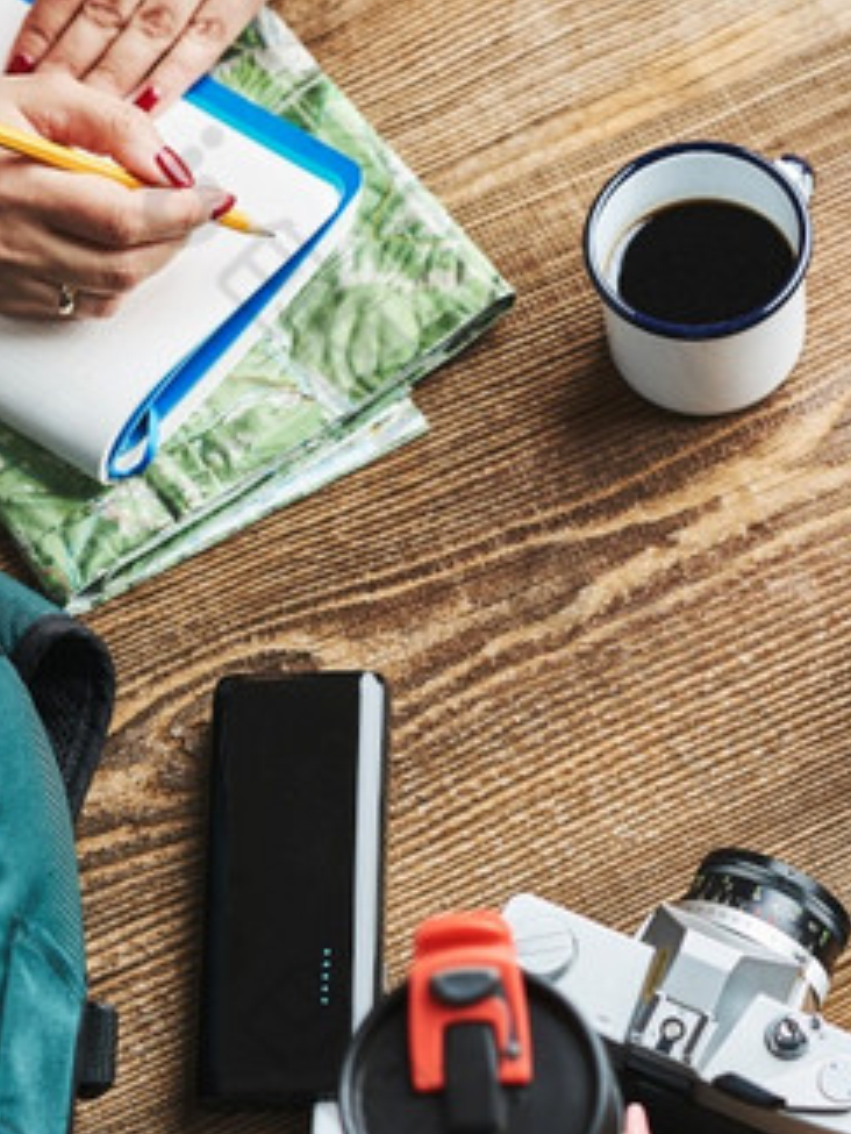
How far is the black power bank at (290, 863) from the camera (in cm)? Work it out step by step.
Edge pixels: (304, 670), (288, 1110)
Actual size ≈ 19.3 cm
Apparent size = √((304 - 288)² + (1110 - 670)²) = 440 px
Focal length ≈ 1840 px
Depth = focal length · actual size / apparent size = 1840 · 19.3 / 440 = 80.7 cm
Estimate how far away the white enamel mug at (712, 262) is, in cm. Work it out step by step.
Edge pixels: (698, 140), (698, 418)
Actual size ≈ 12.4 cm
Apparent size = 418 - 140 = 278 px
Depth = focal length · actual size / apparent size = 1840 · 12.4 / 278 = 82.1 cm
